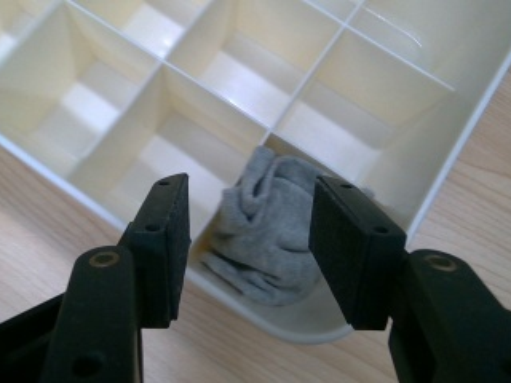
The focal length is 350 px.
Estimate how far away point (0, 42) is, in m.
0.207
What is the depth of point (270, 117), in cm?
20.0
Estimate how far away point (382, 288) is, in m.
0.073
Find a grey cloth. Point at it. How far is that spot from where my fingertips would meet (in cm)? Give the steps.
Where the fingertips would meet: pixel (250, 211), depth ≈ 11.2 cm
Grey cloth: pixel (259, 257), depth ≈ 14.6 cm
Forward = object depth - fingertip depth = 14.6 - 11.2 = 3.4 cm
Right of the fingertips ≈ 0.7 cm
Down from the fingertips ≈ 2.1 cm
Distance = √(forward² + right² + down²) = √(3.4² + 0.7² + 2.1²) = 4.1 cm
